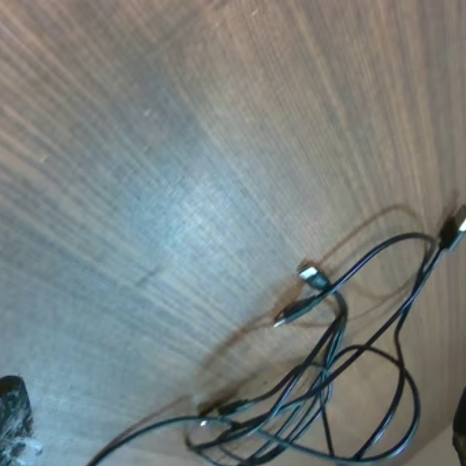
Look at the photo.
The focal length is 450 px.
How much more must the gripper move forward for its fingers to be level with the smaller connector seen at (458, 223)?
19.8 centimetres.
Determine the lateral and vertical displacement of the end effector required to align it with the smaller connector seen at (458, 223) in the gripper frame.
13.9 centimetres right, 4.2 centimetres down.
